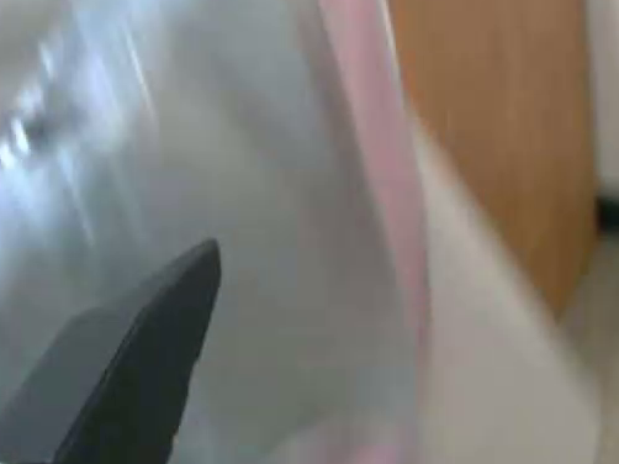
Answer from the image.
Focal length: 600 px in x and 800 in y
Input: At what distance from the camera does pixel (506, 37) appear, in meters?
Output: 0.523 meters
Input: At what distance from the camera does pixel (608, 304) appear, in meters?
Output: 0.679 meters
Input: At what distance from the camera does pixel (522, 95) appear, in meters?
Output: 0.558 meters
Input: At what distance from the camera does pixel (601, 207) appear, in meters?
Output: 0.740 meters
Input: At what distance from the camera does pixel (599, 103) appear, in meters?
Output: 0.695 meters
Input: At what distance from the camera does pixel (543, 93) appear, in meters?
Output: 0.585 meters
